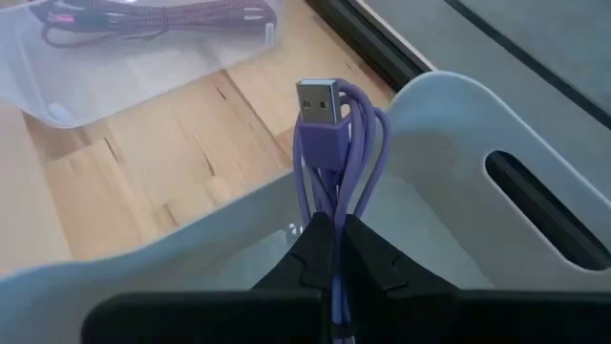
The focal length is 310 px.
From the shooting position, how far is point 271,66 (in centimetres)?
23.1

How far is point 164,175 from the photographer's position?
188 millimetres

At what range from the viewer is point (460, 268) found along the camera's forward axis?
6.65 inches

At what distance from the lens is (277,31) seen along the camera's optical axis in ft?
0.735

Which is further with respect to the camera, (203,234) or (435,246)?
(435,246)

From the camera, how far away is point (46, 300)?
100 mm

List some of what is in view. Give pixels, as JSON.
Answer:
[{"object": "folded purple USB cable", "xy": [336, 154]}]

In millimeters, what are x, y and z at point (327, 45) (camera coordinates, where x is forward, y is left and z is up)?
(242, -17, 101)

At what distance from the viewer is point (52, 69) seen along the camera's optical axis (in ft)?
0.637

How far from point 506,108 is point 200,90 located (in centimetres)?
18.5

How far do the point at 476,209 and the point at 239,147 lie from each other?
0.142 metres

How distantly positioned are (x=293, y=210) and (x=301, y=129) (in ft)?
0.229

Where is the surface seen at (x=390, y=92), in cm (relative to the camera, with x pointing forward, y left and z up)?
(22.4, -6.2, 5.9)

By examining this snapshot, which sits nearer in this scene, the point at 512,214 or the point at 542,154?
the point at 542,154

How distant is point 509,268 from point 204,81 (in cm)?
21.9

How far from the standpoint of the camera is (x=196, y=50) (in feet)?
0.665

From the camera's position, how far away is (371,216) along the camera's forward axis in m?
0.181

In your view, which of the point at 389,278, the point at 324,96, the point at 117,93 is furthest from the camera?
the point at 117,93
